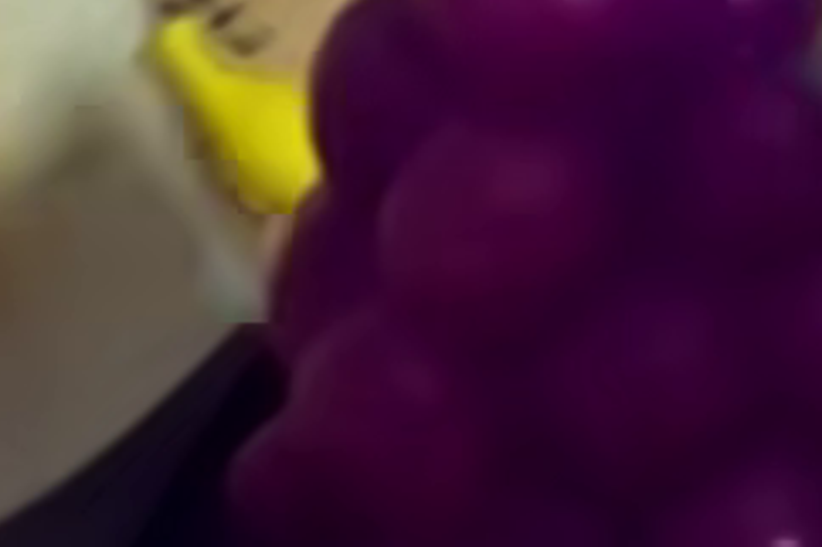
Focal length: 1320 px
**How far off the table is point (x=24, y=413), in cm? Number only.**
0.0

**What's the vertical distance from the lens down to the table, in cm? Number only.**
36.3

